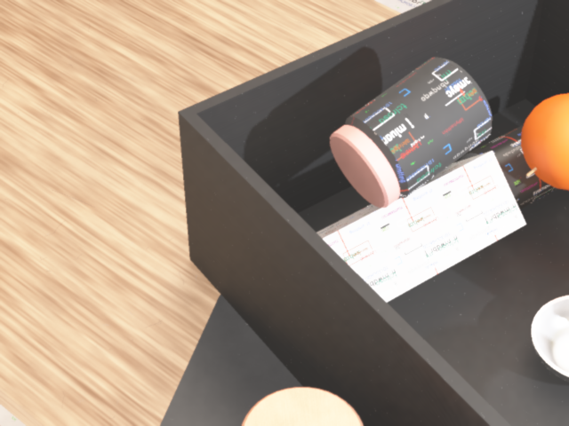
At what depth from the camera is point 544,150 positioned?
1008mm

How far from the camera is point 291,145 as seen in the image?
1043 millimetres

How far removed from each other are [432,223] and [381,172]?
0.083 metres

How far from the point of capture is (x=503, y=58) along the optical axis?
1.155 m

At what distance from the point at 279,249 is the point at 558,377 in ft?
0.848

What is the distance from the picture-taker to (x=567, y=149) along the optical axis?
0.998m

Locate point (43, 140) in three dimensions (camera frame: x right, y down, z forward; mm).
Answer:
(-234, -70, 1181)

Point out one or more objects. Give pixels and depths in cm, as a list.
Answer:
- box [428,226]: 98.6 cm

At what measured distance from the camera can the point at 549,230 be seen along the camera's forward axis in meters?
1.092

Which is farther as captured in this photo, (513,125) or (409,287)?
(513,125)

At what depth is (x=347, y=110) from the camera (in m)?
1.060

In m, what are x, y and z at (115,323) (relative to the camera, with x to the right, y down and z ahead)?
(-0.141, 0.092, 1.019)

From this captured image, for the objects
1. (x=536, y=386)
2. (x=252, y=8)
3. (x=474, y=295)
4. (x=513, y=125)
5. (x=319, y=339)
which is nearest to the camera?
(x=319, y=339)

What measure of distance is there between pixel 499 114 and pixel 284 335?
0.376 m

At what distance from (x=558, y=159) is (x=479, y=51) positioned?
0.167 m

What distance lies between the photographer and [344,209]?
1110 mm

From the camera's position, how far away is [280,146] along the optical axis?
3.395 ft

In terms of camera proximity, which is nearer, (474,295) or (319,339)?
(319,339)
